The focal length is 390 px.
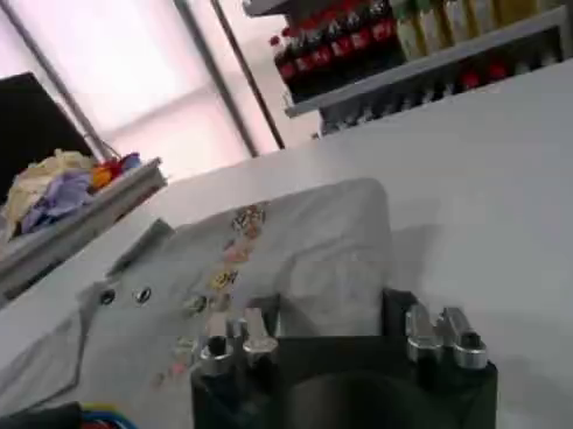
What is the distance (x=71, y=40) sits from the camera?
99.74 inches

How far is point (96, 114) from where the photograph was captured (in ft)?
9.254

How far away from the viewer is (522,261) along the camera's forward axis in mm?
199

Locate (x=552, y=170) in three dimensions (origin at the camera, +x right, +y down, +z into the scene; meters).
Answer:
(0.190, -0.031, 0.259)

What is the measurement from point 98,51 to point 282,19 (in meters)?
1.289

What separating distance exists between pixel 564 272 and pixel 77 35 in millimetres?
2937

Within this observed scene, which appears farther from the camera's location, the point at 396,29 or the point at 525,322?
the point at 396,29

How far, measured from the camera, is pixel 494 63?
3.866ft

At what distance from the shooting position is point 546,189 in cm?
24.3

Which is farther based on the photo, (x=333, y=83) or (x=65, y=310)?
(x=333, y=83)

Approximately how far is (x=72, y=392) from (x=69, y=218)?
0.904 m

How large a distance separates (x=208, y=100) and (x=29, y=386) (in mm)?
2217

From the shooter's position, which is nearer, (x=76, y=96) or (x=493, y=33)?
(x=493, y=33)

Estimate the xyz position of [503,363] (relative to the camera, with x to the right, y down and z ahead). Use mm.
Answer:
(93, 64, 155)

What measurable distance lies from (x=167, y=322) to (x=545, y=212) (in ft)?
0.885

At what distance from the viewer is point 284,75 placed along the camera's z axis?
1393mm

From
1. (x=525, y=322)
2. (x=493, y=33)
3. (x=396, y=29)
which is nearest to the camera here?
(x=525, y=322)

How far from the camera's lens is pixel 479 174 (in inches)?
11.82

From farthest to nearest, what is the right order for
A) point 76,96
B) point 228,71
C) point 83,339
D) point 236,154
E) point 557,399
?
point 76,96 > point 236,154 > point 228,71 > point 83,339 > point 557,399

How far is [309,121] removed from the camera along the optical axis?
2136 millimetres

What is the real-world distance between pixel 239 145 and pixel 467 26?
1.597 m

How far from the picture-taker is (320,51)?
129.0 cm

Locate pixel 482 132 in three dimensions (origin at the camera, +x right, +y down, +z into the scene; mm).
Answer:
(192, -81, 364)
